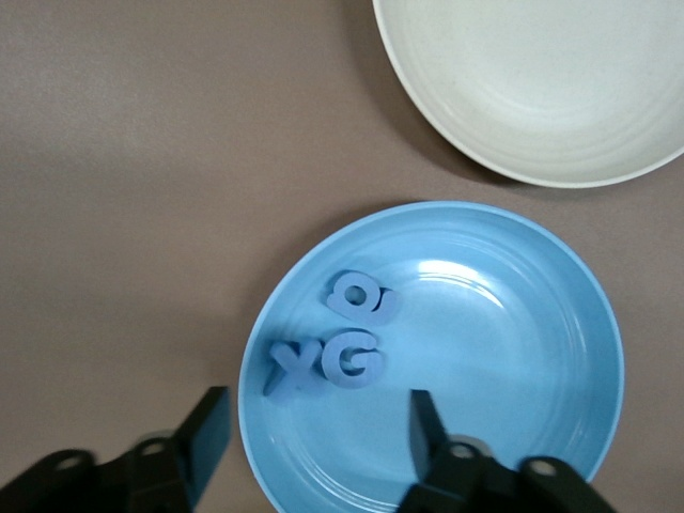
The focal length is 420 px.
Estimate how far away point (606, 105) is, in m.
0.211
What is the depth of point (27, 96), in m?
0.195
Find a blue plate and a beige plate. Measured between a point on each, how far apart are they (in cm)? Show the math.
Blue plate: pixel (513, 353), depth ≈ 22.7 cm
Beige plate: pixel (545, 86), depth ≈ 20.9 cm
Difference in the image plane ≈ 14.0 cm
Depth difference = 22.7 - 20.9 = 1.8 cm
Distance = √(difference in the image plane² + depth difference²) = √(14.0² + 1.8²) = 14.1 cm
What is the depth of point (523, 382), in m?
0.228
